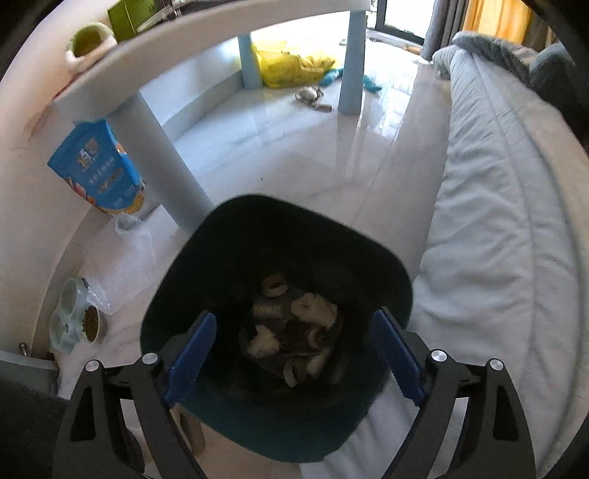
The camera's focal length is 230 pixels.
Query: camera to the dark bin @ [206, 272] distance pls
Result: 25.6 centimeters
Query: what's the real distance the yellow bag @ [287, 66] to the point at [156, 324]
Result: 97.0 centimeters
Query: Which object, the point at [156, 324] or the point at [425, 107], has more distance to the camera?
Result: the point at [425, 107]
